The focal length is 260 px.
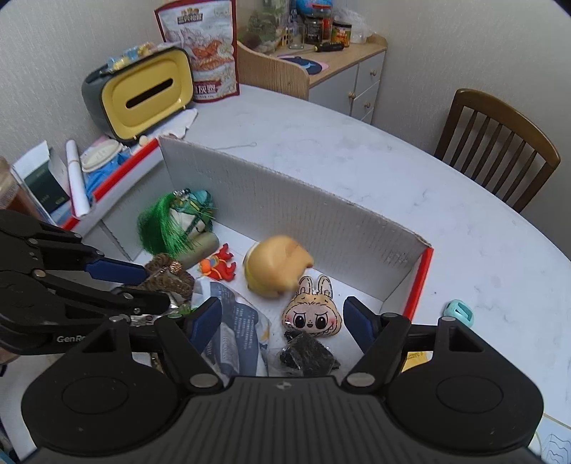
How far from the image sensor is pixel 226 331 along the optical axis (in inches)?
6.50

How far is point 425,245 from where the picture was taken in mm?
172

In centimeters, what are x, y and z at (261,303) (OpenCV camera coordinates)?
(-2.2, 6.6, 25.9)

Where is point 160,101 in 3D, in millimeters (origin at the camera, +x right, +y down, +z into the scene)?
(-224, -248, 406)

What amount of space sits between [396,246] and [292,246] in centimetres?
8.6

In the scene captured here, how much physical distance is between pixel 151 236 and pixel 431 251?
0.27m

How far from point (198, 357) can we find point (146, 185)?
24.6cm

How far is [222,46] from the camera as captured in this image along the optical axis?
402mm

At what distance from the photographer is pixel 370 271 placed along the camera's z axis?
231mm

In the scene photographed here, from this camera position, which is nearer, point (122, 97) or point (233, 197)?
point (233, 197)

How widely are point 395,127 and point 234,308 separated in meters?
1.11

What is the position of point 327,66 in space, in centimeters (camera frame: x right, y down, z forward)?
(10.8, -41.7, 55.2)

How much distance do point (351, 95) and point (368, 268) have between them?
0.65 m

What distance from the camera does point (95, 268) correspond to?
168 millimetres

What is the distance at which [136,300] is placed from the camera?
16.0cm

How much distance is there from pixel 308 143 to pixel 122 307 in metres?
0.36

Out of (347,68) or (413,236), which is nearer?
(413,236)

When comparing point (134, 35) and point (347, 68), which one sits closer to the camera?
point (134, 35)

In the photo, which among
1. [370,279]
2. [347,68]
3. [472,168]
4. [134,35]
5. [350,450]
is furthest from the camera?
[472,168]

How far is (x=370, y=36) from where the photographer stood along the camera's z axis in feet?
2.44

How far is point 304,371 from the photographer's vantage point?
19.0cm

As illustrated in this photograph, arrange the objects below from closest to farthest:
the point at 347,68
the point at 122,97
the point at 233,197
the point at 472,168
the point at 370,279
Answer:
the point at 370,279 → the point at 233,197 → the point at 122,97 → the point at 347,68 → the point at 472,168

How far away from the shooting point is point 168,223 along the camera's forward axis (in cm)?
26.1
